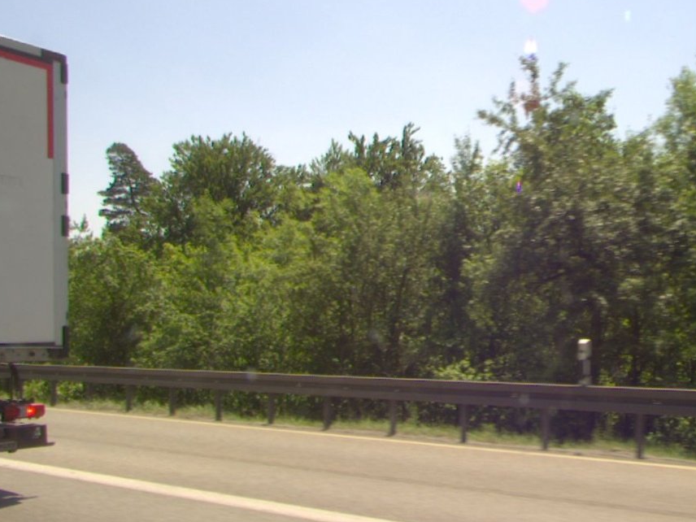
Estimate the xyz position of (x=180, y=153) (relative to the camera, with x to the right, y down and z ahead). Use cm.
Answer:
(-1159, -732, 6152)

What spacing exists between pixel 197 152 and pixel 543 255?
47624 millimetres

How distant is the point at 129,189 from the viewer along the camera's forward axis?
76880mm

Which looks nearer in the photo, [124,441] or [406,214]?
[124,441]

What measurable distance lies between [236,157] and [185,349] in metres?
33.8

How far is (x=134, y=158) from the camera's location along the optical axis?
77.2 metres

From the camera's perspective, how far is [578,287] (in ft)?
49.1

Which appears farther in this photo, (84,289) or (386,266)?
(386,266)

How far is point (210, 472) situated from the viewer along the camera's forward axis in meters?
8.60

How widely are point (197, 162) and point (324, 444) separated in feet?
173

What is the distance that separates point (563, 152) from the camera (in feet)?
52.9

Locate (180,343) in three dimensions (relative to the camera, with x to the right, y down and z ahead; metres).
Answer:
(-5.24, 2.59, 26.98)

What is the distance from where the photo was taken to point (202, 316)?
2987 cm

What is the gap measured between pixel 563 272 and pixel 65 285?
1340 cm

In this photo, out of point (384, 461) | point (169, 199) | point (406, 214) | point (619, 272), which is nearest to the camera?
point (384, 461)

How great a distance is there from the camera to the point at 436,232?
71.0 ft

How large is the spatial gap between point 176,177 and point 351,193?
3924 cm

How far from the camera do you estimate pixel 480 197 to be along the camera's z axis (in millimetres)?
22095

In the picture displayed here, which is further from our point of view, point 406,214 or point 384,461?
point 406,214

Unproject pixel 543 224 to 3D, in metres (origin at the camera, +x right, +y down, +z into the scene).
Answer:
(3.82, -0.72, 15.30)

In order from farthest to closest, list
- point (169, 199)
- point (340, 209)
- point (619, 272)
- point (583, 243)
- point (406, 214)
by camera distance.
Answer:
point (169, 199) → point (340, 209) → point (406, 214) → point (619, 272) → point (583, 243)

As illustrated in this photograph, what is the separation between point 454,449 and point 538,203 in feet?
23.2

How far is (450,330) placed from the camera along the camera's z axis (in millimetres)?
21929
